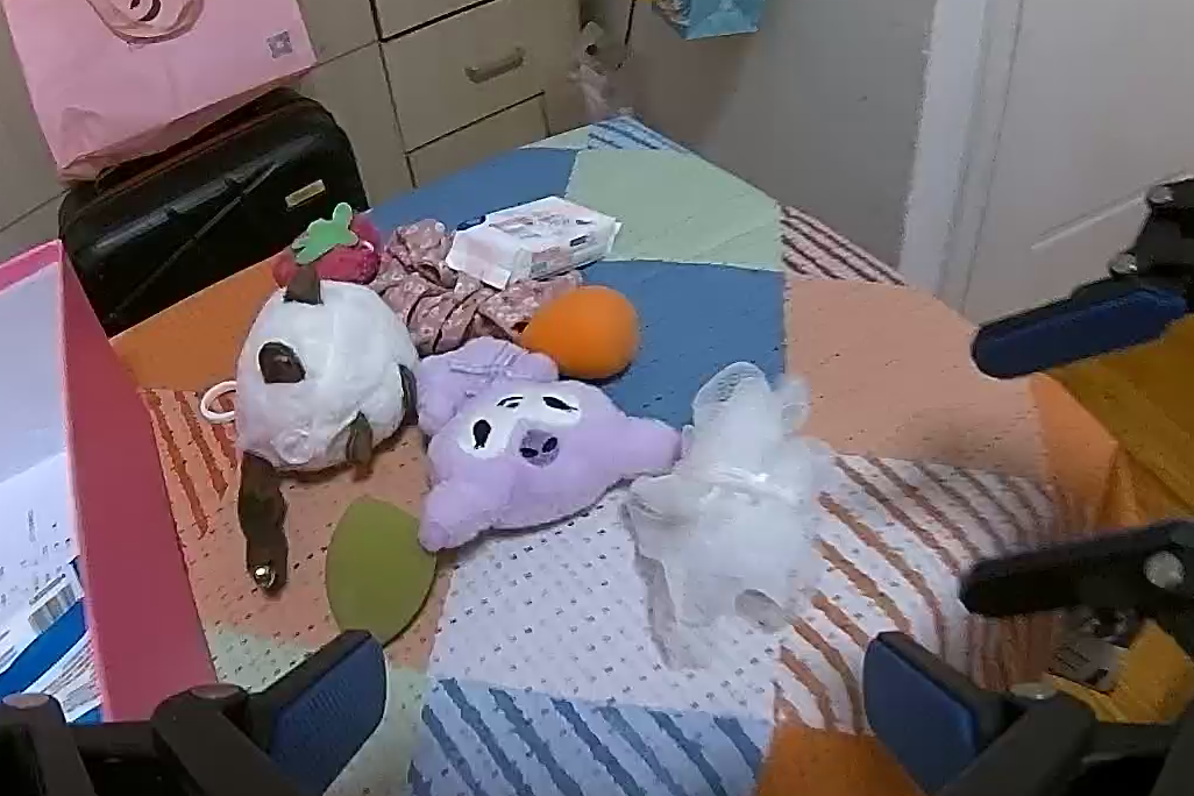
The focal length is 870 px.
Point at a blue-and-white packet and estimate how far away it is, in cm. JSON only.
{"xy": [14, 666], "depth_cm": 26.5}
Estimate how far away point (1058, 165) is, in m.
1.02
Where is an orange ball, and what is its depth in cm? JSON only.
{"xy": [590, 328], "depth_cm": 36.0}
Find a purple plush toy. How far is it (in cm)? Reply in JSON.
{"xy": [538, 468], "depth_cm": 31.2}
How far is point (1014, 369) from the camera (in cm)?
20.6
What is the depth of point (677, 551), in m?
0.29
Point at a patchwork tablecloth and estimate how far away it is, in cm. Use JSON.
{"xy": [584, 770], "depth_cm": 26.3}
